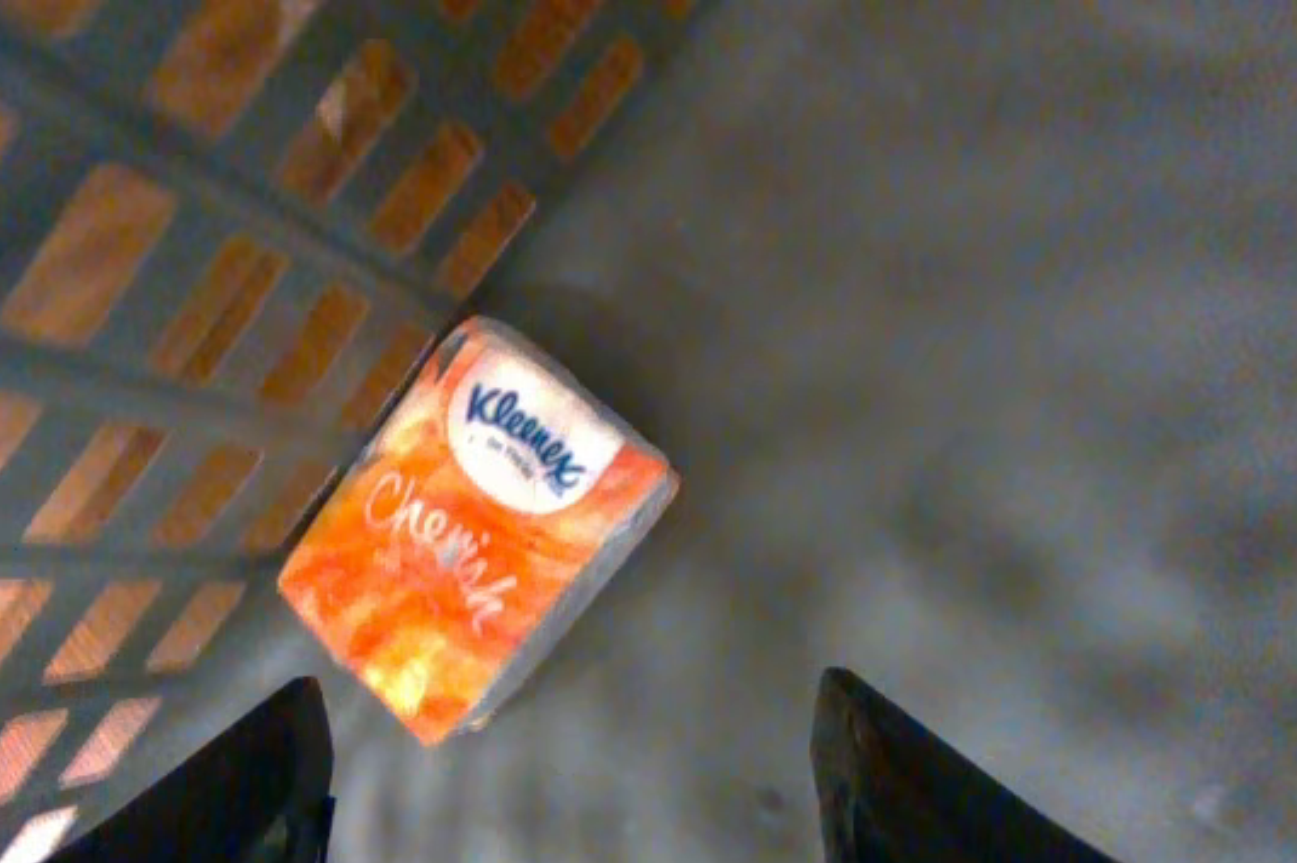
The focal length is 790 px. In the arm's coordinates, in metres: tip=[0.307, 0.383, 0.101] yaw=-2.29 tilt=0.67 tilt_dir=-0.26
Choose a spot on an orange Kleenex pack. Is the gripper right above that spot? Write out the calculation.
Orange Kleenex pack: pixel (503, 495)
Spot straight below the gripper: (688, 644)
Gap right in the image ≈ -0.034 m
Gap up in the image ≈ 0.030 m
Image right, in the arm's axes = (cos(yaw), sin(yaw)) = (cos(-2.29), sin(-2.29)) = (-0.659, -0.752)
Image up, in the arm's axes = (-sin(yaw), cos(yaw)) = (0.752, -0.659)
Move = gap right × image right + gap up × image up = -0.034 × (-0.659, -0.752) + 0.030 × (0.752, -0.659) = (0.045, 0.006) m
New position = tip + move = (0.307, 0.383) + (0.045, 0.006) = (0.352, 0.389) m
Distance to move = √(0.045² + 0.006²) = 0.045 m
Lined up (within 0.02 m)? 0.045 ≥ 0.02, so no
